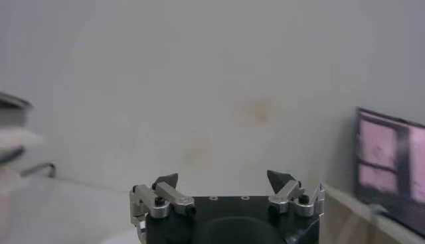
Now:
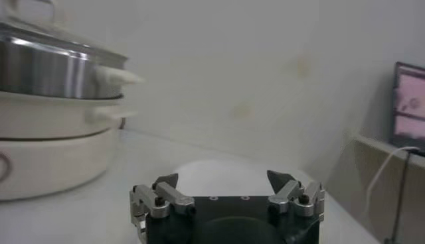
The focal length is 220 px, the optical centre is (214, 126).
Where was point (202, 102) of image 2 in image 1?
[150, 148]
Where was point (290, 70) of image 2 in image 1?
[249, 114]
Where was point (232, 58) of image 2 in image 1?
[184, 99]
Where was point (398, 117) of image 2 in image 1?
[362, 167]
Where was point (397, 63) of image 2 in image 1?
[358, 109]
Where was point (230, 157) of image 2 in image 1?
hidden
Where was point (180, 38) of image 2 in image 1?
[125, 76]
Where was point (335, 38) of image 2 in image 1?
[295, 81]
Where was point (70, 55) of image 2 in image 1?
out of view
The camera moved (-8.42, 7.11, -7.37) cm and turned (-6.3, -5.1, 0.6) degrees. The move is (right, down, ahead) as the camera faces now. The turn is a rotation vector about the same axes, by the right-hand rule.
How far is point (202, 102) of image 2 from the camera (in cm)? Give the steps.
Same point in image 1: (150, 148)
Lens distortion: small
With the camera's turn undone = (150, 148) rotated by (6.3, 5.1, -0.6) degrees = (171, 124)
Parallax in x = 171 - 202 = -31 px
Pixels from centre = 171 - 214 = -43 px
Depth = (focal length * move right - pixels from centre * move ahead) / parallax = (220 * (-8.42) - (-43) * (-7.37)) / (-31) = (-1852.4 - 316.91) / (-31) = -2169.31 / (-31) = 70.0 cm
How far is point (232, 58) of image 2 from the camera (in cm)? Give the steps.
Same point in image 1: (184, 99)
Lens distortion: small
With the camera's turn undone = (184, 99) rotated by (6.3, 5.1, -0.6) degrees = (203, 75)
Parallax in x = 203 - 232 = -29 px
Pixels from centre = 203 - 214 = -11 px
Depth = (focal length * move right - pixels from centre * move ahead) / parallax = (220 * (-8.42) - (-11) * (-7.37)) / (-29) = (-1852.4 - 81.07) / (-29) = -1933.47 / (-29) = 66.7 cm
